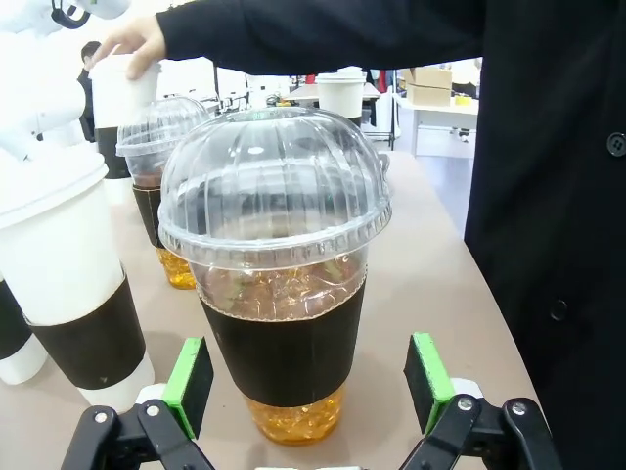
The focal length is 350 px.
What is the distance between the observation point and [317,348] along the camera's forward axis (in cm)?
14.1

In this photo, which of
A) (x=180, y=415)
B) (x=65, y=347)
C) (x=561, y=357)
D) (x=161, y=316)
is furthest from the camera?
(x=161, y=316)

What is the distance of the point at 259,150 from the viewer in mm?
109

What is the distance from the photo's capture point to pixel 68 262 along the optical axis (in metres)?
0.147

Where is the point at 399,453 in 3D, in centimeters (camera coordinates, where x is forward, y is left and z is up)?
(17.9, -5.0, -12.3)

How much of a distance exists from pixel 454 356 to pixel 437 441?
188mm

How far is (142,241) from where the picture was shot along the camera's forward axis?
0.429 meters

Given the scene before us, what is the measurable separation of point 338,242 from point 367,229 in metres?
0.013

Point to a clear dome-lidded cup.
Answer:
(279,295)

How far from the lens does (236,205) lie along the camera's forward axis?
107 millimetres

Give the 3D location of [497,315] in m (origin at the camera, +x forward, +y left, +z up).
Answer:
(0.277, -0.160, -0.063)

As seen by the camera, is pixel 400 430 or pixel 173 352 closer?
pixel 400 430

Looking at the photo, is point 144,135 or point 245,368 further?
point 144,135

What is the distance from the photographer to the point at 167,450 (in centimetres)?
7.4

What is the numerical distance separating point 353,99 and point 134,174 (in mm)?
415

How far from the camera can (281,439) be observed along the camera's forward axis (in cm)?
18.4

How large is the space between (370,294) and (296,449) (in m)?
0.165

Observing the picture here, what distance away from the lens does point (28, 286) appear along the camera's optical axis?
0.452 feet
